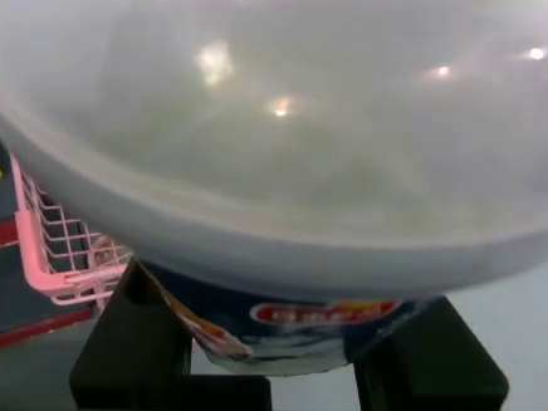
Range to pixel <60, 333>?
94.4 cm
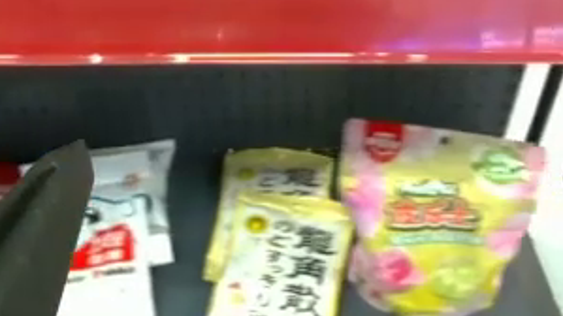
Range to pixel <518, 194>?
52.5 cm
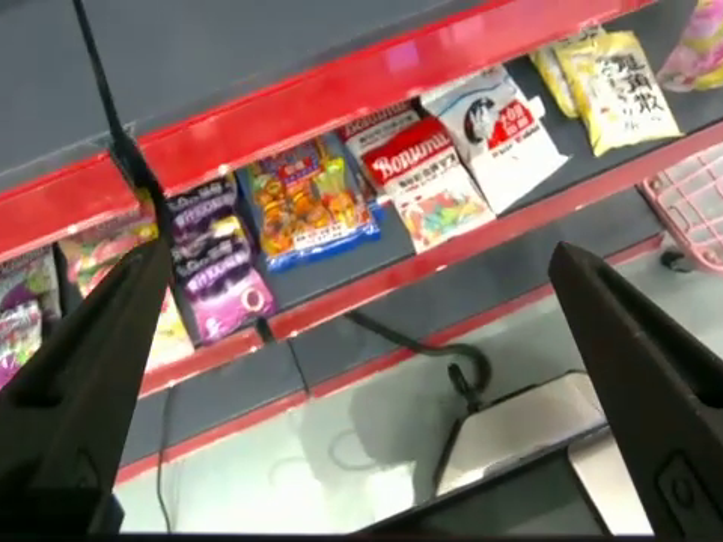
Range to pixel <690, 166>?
125.3 cm
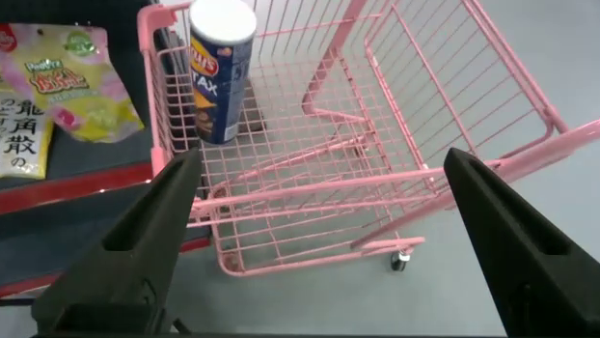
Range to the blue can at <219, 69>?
33.8 cm
